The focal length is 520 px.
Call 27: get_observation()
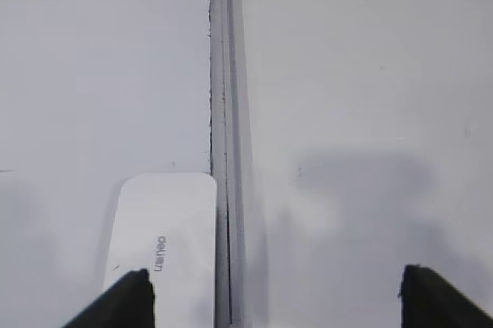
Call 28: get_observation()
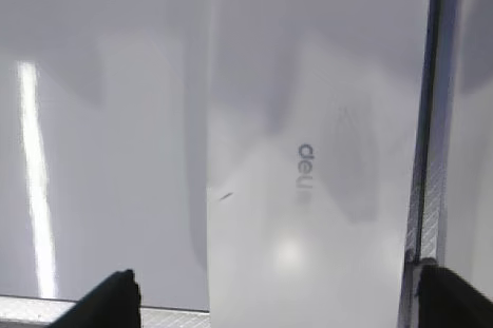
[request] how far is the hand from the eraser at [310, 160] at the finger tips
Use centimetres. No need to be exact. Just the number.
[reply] 5
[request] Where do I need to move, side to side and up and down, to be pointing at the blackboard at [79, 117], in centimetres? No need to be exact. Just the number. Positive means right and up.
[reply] [-7, 2]
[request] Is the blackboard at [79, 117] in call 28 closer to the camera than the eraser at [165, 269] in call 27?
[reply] Yes.
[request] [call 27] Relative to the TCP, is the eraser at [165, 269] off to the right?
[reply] No.
